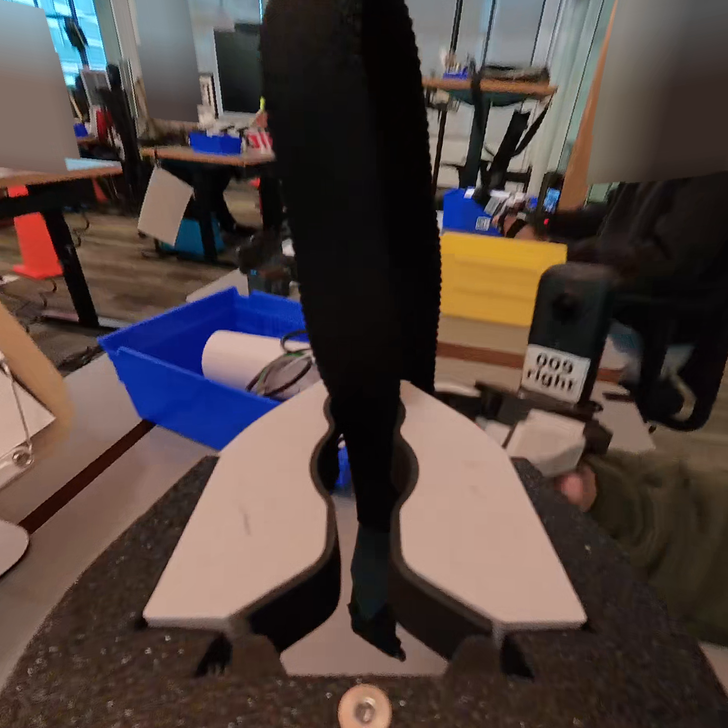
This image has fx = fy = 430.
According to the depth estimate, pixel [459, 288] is 771 mm from the camera.
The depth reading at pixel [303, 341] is 582 mm.
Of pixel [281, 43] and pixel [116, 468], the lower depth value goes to pixel [281, 43].
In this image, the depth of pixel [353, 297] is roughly 94 mm.
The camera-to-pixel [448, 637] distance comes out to 64 mm.
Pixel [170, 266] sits 3416 mm from the camera.
